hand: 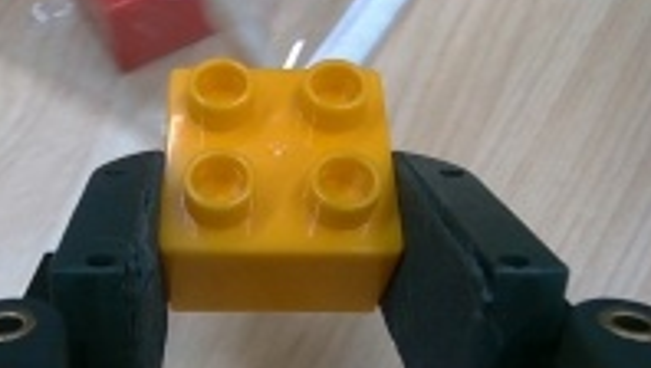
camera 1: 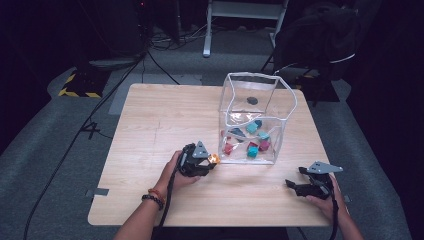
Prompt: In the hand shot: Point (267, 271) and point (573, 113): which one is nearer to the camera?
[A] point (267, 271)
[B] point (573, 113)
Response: A

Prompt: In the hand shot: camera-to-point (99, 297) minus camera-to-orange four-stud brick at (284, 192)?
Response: -2.8 centimetres

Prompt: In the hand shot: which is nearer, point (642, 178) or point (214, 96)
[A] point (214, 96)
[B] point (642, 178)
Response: A

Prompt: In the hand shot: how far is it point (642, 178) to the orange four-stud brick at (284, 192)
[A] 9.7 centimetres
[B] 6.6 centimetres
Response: A

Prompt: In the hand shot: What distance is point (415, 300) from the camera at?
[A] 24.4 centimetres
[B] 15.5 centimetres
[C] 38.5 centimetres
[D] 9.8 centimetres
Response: D

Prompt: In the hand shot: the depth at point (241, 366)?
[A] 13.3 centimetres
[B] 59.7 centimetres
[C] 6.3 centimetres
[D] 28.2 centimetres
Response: A

